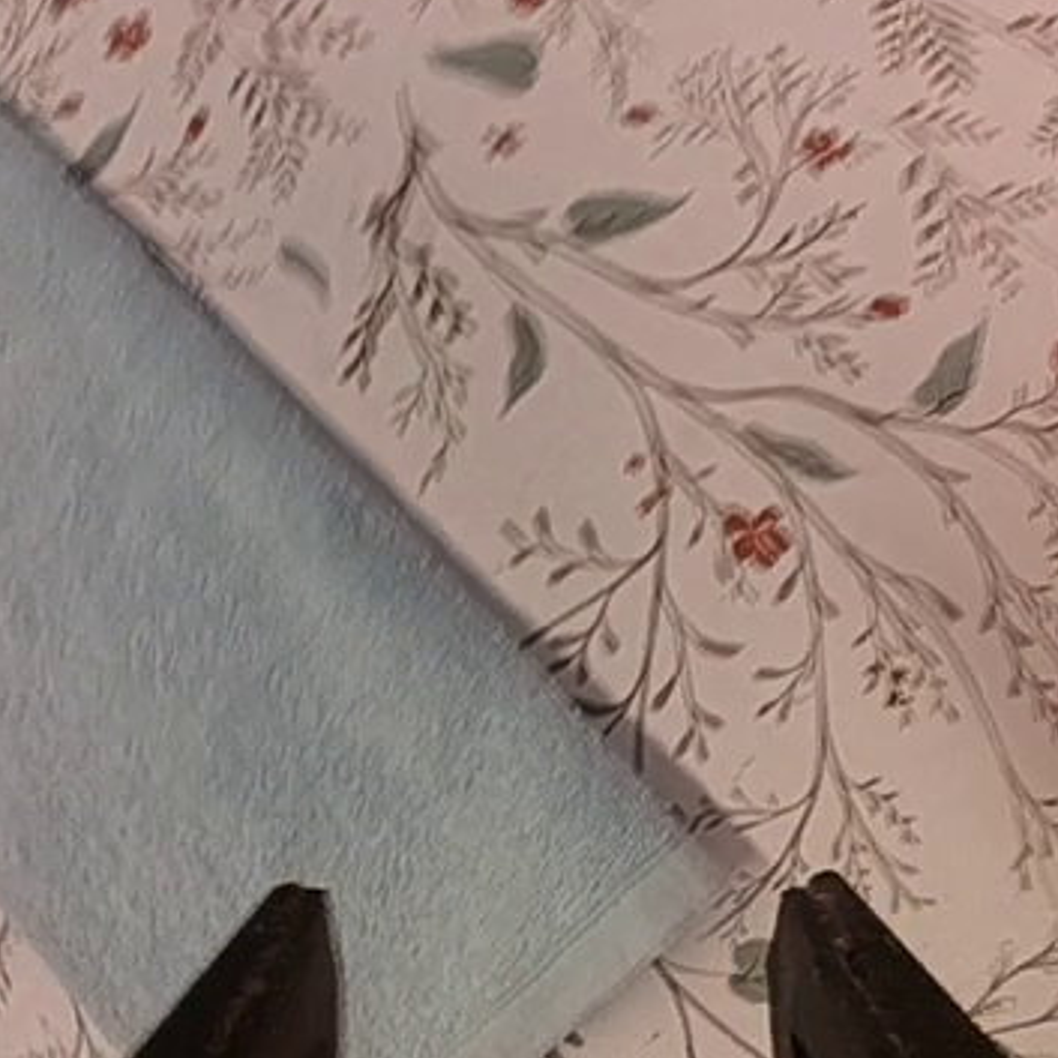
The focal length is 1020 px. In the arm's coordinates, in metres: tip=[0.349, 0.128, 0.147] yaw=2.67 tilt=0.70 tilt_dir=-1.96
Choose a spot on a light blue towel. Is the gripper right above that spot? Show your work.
Light blue towel: pixel (175, 672)
Spot straight below the gripper: (598, 777)
Gap right in the picture ≈ -0.107 m
Gap up in the picture ≈ 0.024 m
Picture right, in the arm's axes = (cos(yaw), sin(yaw)) = (cos(2.67), sin(2.67)) = (-0.891, 0.454)
Picture up, in the arm's axes = (-sin(yaw), cos(yaw)) = (-0.454, -0.891)
Move = gap right × picture right + gap up × picture up = -0.107 × (-0.891, 0.454) + 0.024 × (-0.454, -0.891) = (0.084, -0.070) m
Goal = tip + move = (0.349, 0.128) + (0.084, -0.070) = (0.433, 0.058) m
Distance to move = √(0.084² + (-0.070)²) = 0.109 m
Lined up (within 0.02 m)? 0.109 ≥ 0.02, so no
